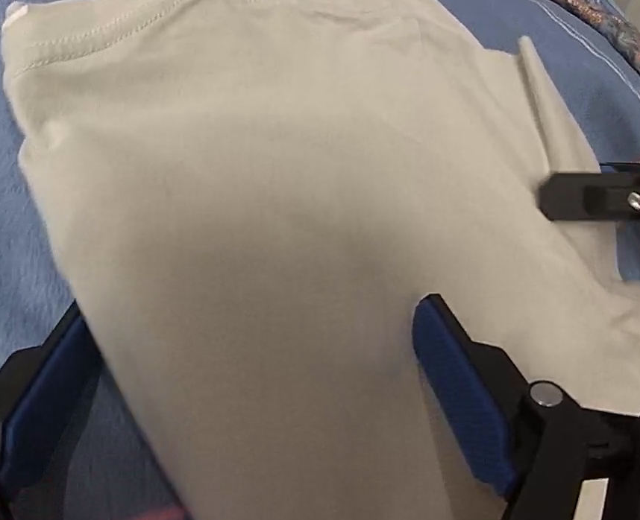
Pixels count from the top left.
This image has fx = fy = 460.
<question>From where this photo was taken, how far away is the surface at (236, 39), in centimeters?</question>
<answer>Approx. 15.8 centimeters.</answer>
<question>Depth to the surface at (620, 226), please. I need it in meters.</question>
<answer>Approx. 0.218 meters.</answer>
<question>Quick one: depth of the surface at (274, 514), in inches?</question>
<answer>Approx. 3.7 inches.</answer>
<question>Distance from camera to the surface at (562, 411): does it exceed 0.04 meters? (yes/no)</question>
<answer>Yes.</answer>
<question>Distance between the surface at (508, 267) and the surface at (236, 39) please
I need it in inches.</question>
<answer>Approx. 5.2 inches.</answer>
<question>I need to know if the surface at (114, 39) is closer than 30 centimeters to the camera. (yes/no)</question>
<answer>Yes.</answer>
